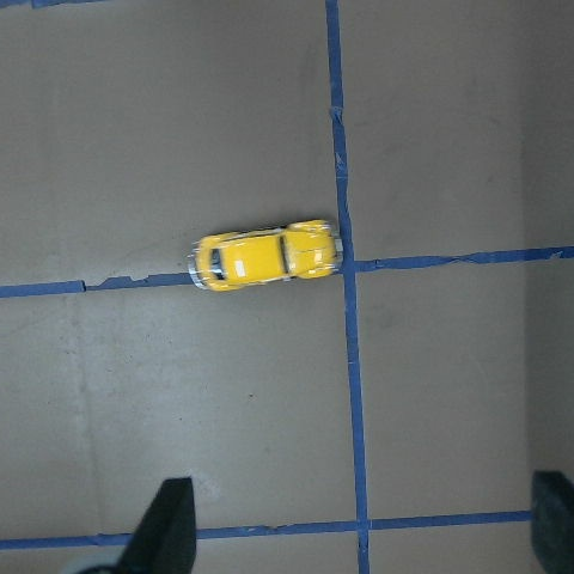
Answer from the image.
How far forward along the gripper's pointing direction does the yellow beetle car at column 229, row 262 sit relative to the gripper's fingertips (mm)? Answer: 305
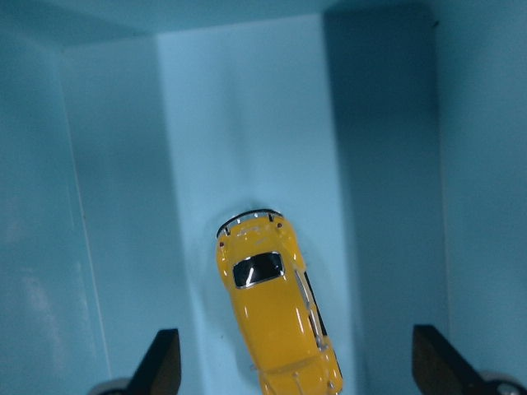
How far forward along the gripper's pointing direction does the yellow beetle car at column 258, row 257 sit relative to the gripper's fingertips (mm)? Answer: 44
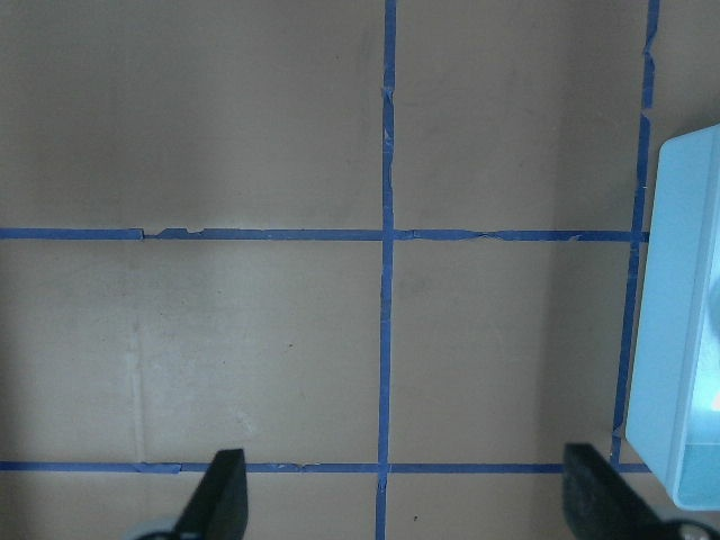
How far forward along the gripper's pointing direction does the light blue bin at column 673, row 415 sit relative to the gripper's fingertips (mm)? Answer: 271
